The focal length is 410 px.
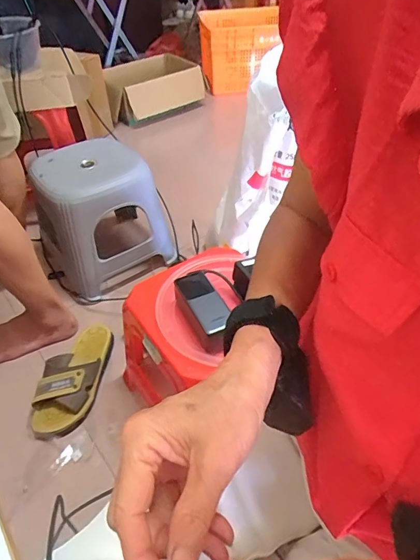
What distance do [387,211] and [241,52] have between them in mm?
2133

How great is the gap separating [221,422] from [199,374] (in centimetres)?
38.8

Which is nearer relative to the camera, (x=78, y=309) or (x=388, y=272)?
(x=388, y=272)

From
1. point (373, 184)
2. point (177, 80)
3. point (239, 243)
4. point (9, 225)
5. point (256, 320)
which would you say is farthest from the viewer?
point (177, 80)

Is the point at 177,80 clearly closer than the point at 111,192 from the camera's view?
No

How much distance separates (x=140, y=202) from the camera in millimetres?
1028

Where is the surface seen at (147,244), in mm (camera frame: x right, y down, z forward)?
(-168, -96, 1090)

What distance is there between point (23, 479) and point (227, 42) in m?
2.054

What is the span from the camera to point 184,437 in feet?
0.735

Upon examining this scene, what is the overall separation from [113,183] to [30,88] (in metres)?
0.360

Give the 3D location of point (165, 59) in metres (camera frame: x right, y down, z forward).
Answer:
(-0.218, -1.082, 1.970)

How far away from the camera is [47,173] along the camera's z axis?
96.9 cm

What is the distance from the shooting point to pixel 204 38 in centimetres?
220.7

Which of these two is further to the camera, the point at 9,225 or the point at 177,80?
the point at 177,80

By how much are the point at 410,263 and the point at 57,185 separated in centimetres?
90.1

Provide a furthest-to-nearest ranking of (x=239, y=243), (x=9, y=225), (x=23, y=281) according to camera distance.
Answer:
(x=239, y=243), (x=23, y=281), (x=9, y=225)

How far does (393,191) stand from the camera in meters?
0.221

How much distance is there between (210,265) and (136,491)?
0.560 m

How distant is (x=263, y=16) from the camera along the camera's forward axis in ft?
6.903

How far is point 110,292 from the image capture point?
1.104 meters

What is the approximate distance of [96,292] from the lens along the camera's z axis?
1106mm

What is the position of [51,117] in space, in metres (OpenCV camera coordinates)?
(-0.468, -0.478, 1.182)

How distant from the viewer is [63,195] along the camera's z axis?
96.1 cm
